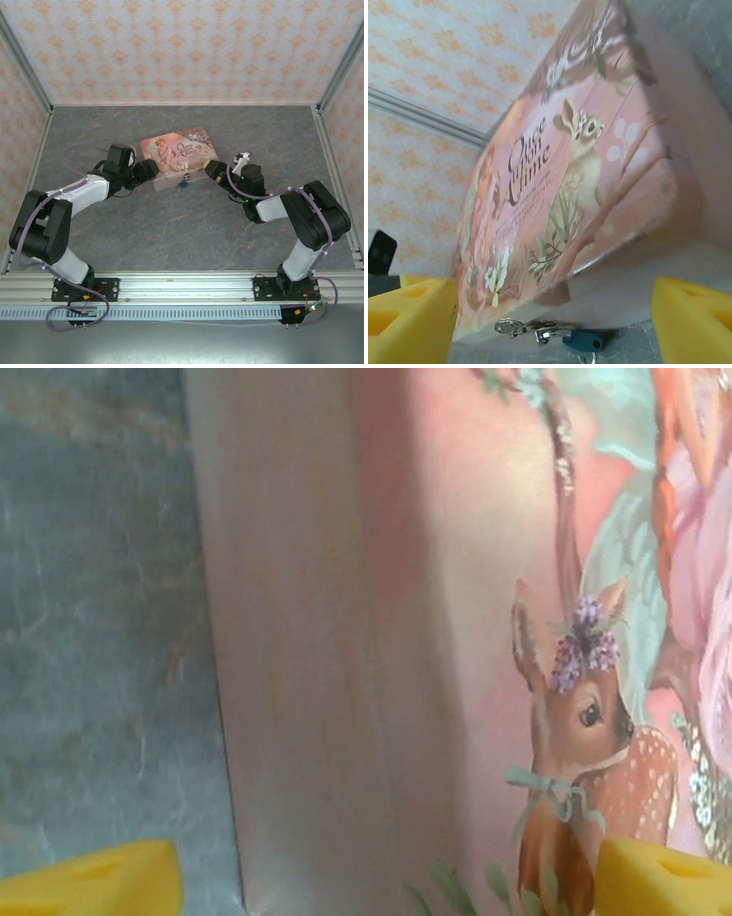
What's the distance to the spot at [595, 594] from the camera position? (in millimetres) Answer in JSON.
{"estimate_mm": 88}
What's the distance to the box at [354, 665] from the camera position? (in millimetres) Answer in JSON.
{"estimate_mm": 88}
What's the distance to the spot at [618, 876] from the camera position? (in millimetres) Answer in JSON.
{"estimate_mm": 83}
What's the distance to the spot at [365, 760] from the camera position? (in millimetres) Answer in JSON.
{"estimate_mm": 90}
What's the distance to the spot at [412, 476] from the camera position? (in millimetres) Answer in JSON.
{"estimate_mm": 72}
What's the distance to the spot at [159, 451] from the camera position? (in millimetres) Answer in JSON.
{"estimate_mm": 138}
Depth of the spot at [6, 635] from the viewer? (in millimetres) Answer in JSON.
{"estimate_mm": 120}
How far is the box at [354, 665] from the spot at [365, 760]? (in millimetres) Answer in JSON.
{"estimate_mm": 15}
